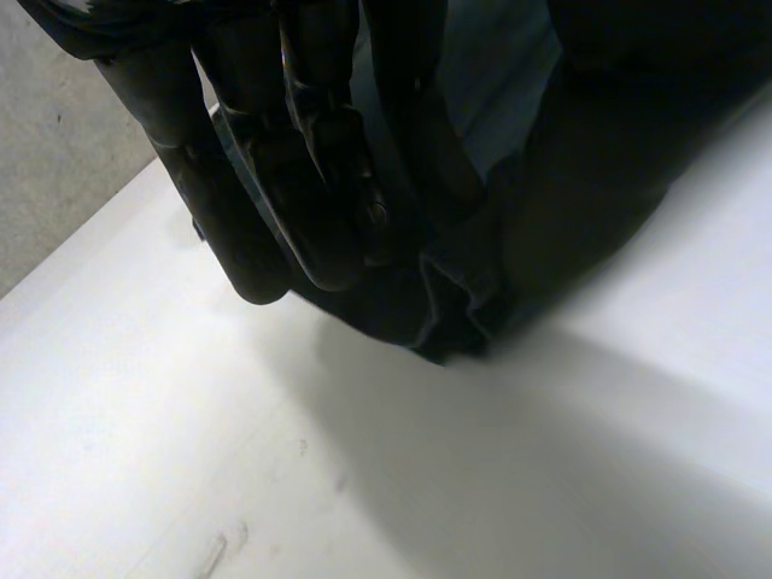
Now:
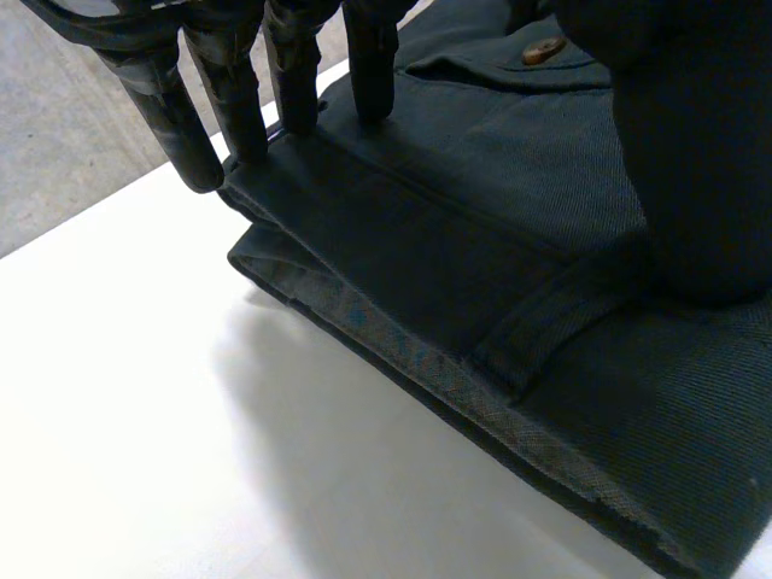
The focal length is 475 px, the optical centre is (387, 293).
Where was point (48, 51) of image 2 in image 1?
out of view
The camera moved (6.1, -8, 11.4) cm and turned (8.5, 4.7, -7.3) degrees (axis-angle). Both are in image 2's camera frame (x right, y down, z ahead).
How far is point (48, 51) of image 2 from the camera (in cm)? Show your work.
In image 1: out of view, so can't triangulate
Estimated depth ≈ 47.5 cm
